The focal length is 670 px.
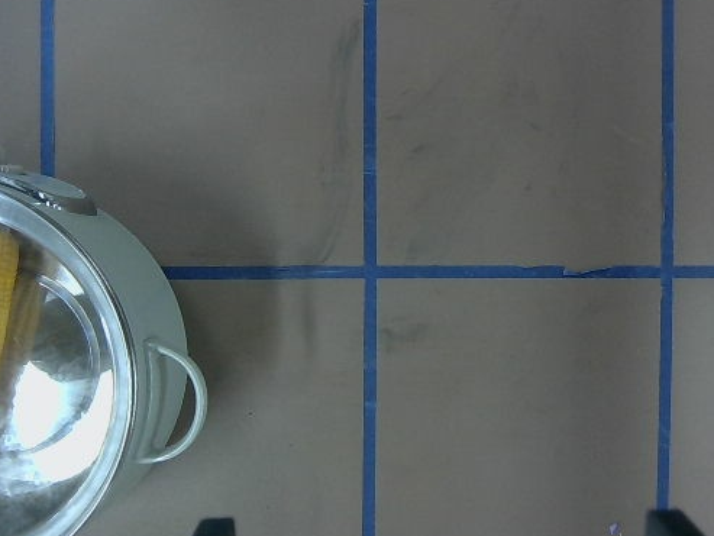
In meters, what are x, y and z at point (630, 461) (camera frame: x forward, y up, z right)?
(0.528, -0.156, 0.221)

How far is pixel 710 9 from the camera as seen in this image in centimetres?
52.1

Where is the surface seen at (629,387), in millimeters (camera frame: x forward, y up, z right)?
(527, -96, 219)

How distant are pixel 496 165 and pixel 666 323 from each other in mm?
188

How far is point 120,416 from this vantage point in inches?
15.35

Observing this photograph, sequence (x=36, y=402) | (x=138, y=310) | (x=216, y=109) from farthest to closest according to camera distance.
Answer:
(x=216, y=109) > (x=36, y=402) > (x=138, y=310)

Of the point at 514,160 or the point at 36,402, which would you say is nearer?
the point at 36,402

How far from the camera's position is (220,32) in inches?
20.31

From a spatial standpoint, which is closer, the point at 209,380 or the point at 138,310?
the point at 138,310

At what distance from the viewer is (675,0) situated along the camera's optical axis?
520 mm

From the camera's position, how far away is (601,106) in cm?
52.2

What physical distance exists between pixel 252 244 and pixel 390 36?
0.192m

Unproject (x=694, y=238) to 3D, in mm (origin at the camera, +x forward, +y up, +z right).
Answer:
(525, 24, 271)

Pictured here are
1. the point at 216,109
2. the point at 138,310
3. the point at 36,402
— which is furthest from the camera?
the point at 216,109

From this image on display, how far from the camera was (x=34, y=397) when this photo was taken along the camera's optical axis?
467 mm

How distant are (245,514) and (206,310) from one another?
162 mm

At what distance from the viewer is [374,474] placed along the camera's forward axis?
1.724ft

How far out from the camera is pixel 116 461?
38.7 cm

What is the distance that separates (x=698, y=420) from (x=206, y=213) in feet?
1.397

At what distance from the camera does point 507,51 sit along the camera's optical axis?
20.45 inches

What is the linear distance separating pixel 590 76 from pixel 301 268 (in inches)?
10.74

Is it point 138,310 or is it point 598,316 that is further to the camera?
point 598,316

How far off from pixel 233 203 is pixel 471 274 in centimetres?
19.2
